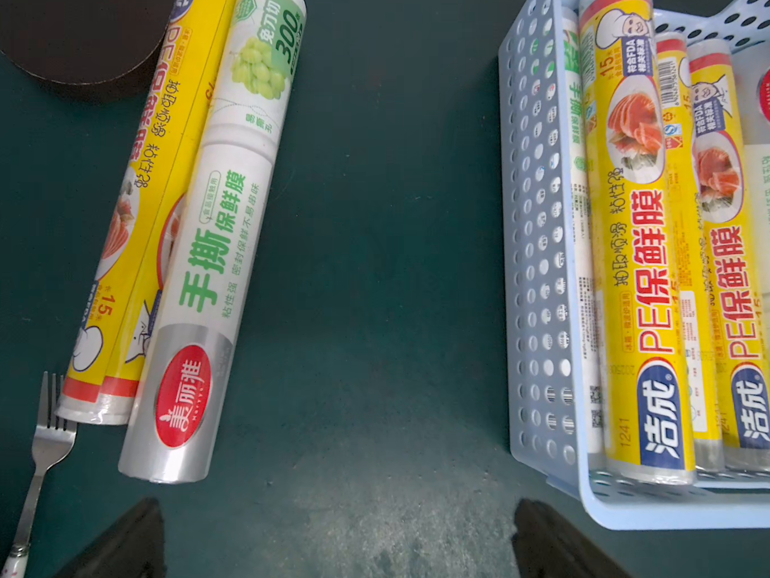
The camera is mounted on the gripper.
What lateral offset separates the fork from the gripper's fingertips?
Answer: 7.1 inches left
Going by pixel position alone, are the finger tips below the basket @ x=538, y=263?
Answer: yes
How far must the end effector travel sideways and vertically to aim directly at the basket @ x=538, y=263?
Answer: 5.0 inches right; 0.1 inches up
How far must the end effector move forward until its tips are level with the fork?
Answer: roughly 4.5 inches
